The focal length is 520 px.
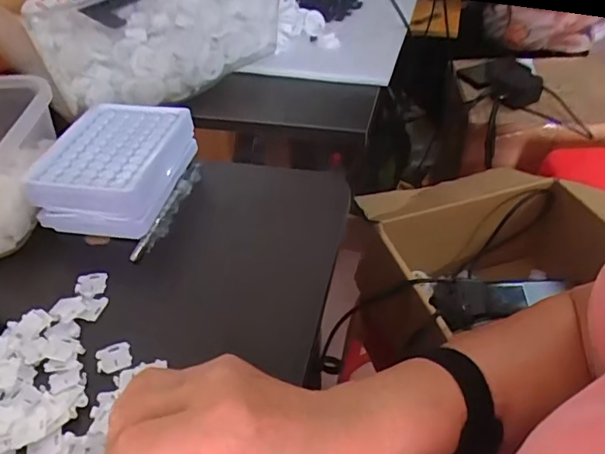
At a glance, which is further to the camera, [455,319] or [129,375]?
[455,319]

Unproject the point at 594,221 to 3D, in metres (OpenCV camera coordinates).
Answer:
(0.448, -0.009, 0.818)

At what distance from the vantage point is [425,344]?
1.897 feet

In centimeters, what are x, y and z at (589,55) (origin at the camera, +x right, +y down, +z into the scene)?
(86.4, -51.6, 160.3)

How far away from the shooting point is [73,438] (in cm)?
29.8

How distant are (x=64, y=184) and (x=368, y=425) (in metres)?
0.289

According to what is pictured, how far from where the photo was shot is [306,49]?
2.120ft

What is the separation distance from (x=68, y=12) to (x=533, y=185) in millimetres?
643

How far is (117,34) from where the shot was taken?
1.790 ft

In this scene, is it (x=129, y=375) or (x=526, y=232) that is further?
(x=526, y=232)

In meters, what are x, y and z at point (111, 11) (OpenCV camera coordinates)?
(-0.197, -0.222, 0.533)

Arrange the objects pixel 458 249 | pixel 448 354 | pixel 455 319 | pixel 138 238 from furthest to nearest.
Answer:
1. pixel 458 249
2. pixel 455 319
3. pixel 138 238
4. pixel 448 354

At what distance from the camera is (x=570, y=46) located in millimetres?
1593

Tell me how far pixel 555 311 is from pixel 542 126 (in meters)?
0.835

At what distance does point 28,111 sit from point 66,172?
0.101m

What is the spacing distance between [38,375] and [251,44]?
0.418 meters

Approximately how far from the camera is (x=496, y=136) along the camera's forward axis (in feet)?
3.762

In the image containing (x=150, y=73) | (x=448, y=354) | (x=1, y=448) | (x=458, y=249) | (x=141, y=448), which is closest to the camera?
(x=141, y=448)

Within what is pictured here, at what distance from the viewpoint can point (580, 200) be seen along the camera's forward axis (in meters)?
0.796

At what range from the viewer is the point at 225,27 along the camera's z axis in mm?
580

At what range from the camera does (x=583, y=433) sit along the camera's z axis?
237 mm

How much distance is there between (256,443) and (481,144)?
1.110 meters

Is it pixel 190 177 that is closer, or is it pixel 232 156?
pixel 190 177
